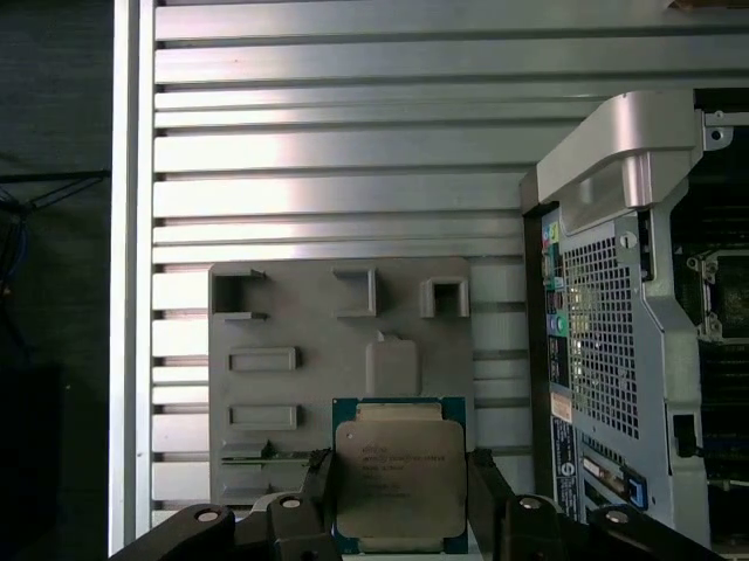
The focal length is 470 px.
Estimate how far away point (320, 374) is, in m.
0.382
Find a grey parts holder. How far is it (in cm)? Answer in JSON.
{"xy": [306, 333], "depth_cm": 38.4}
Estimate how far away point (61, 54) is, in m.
1.291
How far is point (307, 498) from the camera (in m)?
0.111
